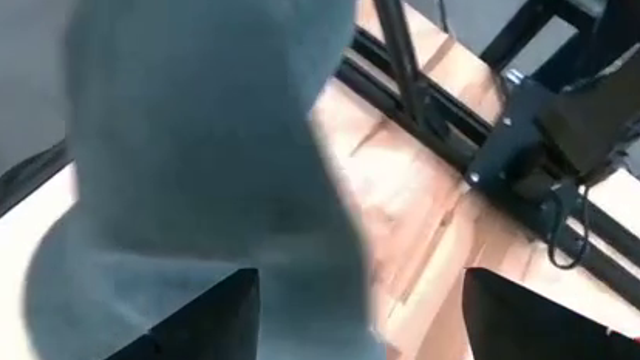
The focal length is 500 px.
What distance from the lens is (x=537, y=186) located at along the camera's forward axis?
539 mm

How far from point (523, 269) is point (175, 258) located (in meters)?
0.499

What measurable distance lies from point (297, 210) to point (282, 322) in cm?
3.3

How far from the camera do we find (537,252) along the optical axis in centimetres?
55.8

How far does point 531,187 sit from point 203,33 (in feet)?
1.706

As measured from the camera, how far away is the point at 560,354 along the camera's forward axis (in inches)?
2.73

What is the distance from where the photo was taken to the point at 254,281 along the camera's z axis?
9.8 centimetres

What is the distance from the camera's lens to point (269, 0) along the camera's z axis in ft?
0.281

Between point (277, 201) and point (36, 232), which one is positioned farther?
point (36, 232)

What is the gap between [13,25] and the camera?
143.7 cm

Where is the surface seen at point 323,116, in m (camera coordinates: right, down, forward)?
(0.004, -0.069, 0.556)

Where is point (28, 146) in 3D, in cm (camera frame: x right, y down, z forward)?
(-74.0, -8.6, 127.4)

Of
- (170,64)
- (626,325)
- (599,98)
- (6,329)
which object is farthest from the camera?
(626,325)

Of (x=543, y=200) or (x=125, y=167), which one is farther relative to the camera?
(x=543, y=200)

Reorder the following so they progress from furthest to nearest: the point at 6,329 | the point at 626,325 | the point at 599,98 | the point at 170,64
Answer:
the point at 626,325, the point at 599,98, the point at 6,329, the point at 170,64

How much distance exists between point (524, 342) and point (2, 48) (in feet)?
5.384

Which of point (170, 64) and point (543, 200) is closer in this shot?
point (170, 64)

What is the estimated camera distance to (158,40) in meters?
0.093

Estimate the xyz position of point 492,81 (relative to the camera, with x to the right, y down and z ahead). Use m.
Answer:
(0.230, -0.131, 0.672)

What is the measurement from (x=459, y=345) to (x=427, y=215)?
13.7 centimetres

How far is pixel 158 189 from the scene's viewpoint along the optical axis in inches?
4.27

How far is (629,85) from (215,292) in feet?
1.382

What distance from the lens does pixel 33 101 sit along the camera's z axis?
4.395 feet
